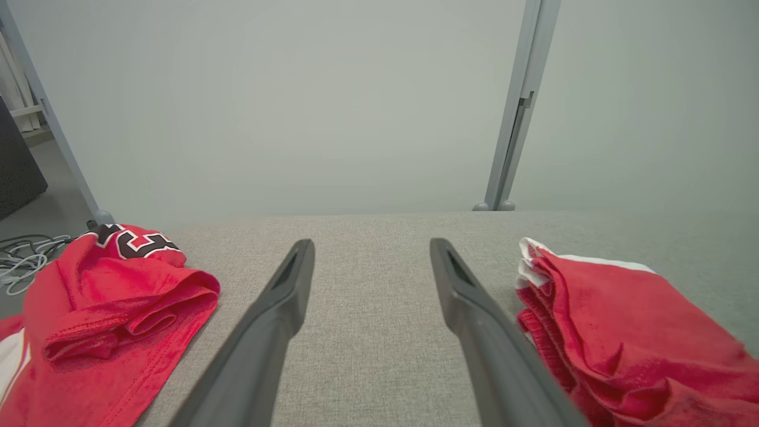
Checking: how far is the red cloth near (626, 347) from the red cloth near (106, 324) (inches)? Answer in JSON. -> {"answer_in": 12.9}
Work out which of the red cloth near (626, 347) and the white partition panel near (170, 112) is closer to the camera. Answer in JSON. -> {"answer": "red cloth"}
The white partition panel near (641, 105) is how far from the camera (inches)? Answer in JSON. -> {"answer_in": 24.9}
